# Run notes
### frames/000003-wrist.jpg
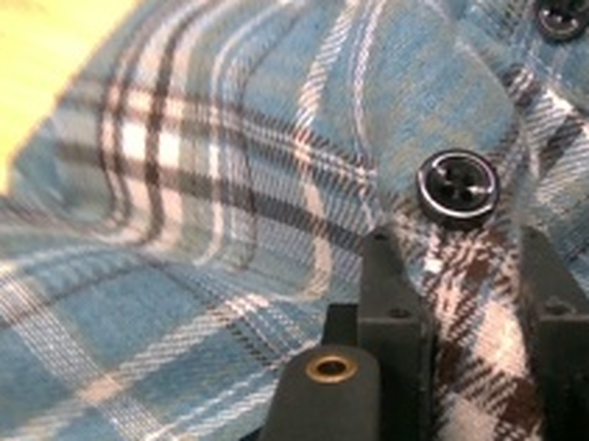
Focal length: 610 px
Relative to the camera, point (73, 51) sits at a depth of 21.7 cm.
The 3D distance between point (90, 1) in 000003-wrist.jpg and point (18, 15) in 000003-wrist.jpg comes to 2.4 cm.
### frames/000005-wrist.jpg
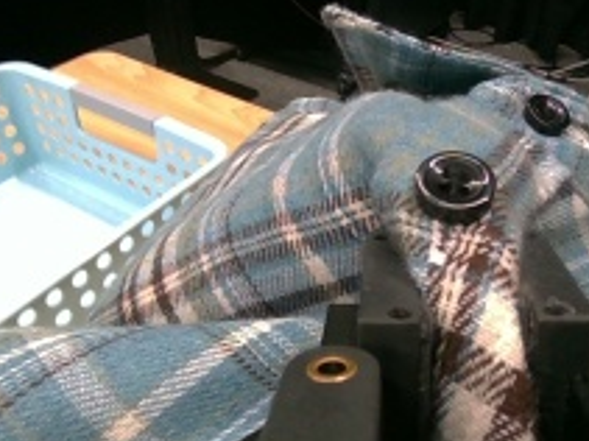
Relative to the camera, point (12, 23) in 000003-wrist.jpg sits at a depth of 22.6 cm.
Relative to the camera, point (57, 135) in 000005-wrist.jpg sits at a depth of 48.7 cm.
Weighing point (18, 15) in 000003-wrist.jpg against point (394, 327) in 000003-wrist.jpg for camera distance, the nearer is point (394, 327) in 000003-wrist.jpg.
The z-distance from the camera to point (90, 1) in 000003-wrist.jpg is 23.1 cm.
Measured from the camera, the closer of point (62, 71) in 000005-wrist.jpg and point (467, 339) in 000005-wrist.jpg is point (467, 339) in 000005-wrist.jpg.
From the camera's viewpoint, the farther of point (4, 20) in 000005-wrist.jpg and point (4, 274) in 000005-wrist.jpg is point (4, 20) in 000005-wrist.jpg.
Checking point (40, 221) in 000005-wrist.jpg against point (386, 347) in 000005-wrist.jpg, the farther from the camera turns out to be point (40, 221) in 000005-wrist.jpg.
